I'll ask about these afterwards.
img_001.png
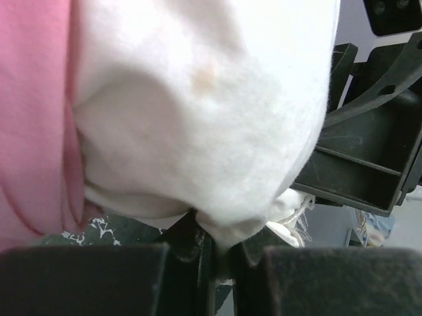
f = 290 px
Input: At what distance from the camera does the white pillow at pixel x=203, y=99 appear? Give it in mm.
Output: ~90 millimeters
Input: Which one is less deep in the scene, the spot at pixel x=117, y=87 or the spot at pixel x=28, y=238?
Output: the spot at pixel x=117, y=87
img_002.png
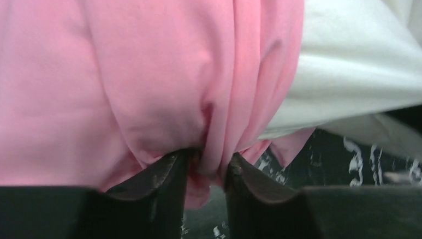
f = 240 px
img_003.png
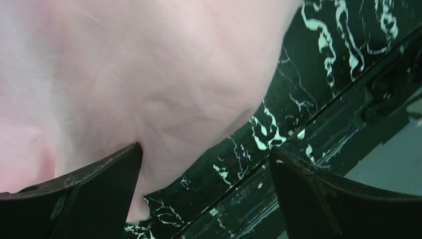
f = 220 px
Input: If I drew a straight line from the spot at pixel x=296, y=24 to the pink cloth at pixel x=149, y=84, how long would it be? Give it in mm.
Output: ~208 millimeters
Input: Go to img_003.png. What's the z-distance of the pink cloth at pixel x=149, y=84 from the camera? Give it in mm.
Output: ~163 millimeters
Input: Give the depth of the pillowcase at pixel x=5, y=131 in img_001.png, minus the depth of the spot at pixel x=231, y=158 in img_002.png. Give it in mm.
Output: -22 millimeters
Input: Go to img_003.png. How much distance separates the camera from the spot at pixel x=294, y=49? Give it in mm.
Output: ~273 millimeters
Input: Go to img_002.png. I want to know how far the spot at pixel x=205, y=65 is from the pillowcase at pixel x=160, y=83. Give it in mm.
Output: ~22 millimeters
